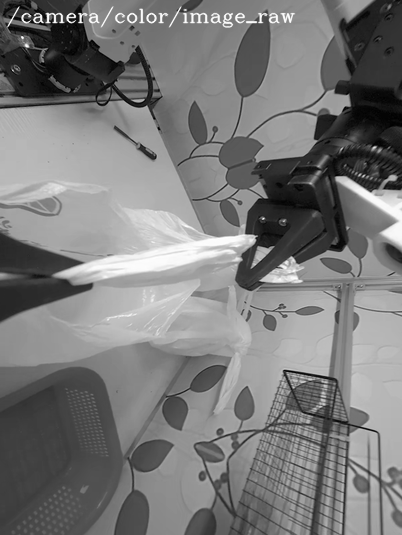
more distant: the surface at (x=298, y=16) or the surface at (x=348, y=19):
the surface at (x=298, y=16)
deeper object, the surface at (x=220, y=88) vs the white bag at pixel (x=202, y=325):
the surface at (x=220, y=88)
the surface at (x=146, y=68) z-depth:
53.4 cm
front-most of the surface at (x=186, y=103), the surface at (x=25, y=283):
the surface at (x=25, y=283)
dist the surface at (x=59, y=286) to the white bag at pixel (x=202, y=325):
48.9 cm
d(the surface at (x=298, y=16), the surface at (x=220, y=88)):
21.1 cm
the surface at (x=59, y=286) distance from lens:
7.6 cm
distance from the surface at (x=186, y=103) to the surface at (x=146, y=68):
19.9 cm
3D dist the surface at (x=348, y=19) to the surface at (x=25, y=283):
32.0 cm
